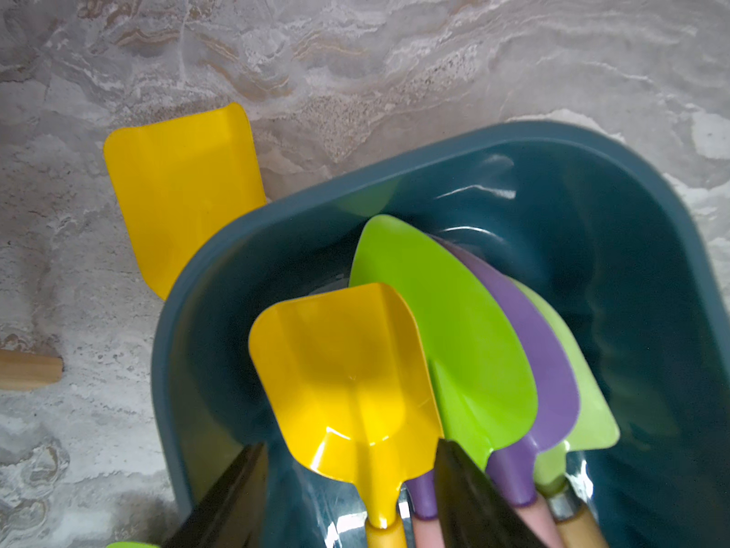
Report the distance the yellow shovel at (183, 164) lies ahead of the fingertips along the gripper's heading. Approximately 0.085 metres
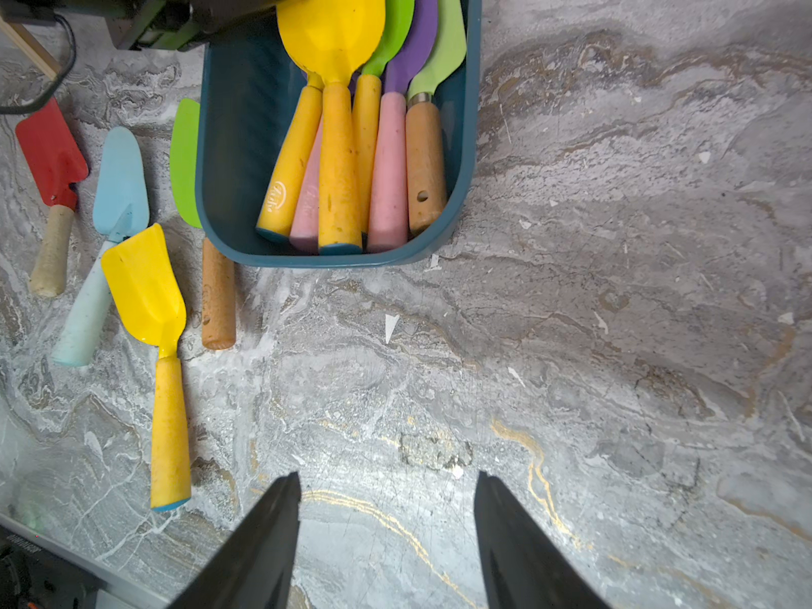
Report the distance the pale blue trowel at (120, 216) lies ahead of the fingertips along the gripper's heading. Approximately 0.242 metres
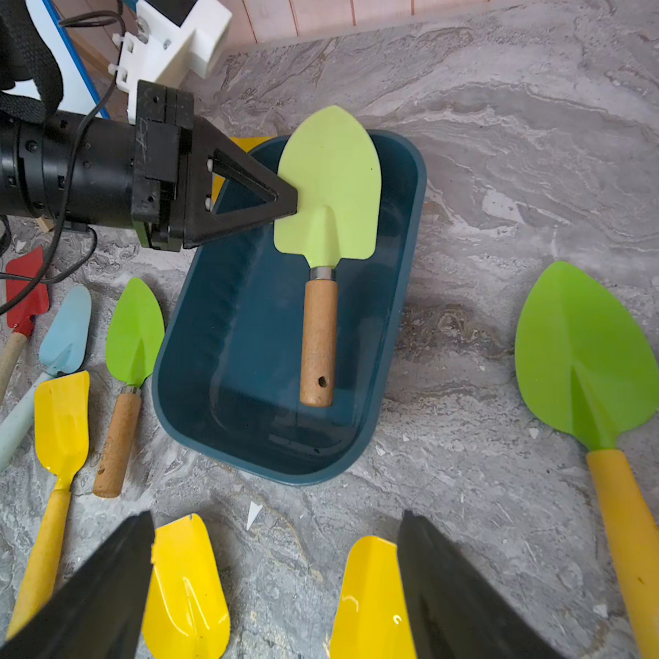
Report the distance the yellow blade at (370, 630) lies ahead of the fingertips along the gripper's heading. Approximately 0.060 metres
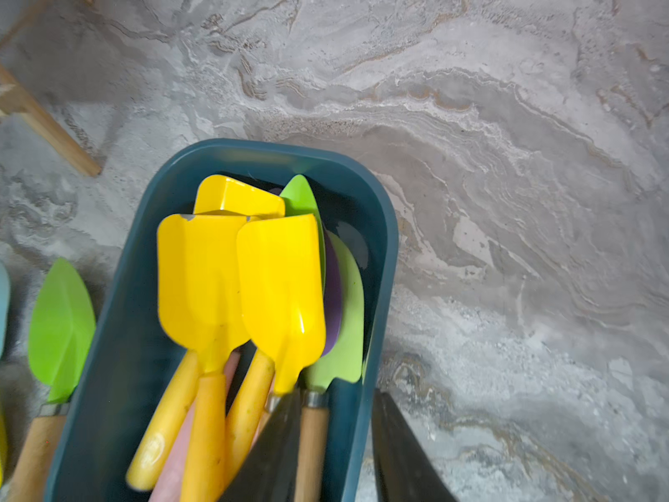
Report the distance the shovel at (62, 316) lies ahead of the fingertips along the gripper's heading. Approximately 0.129 metres
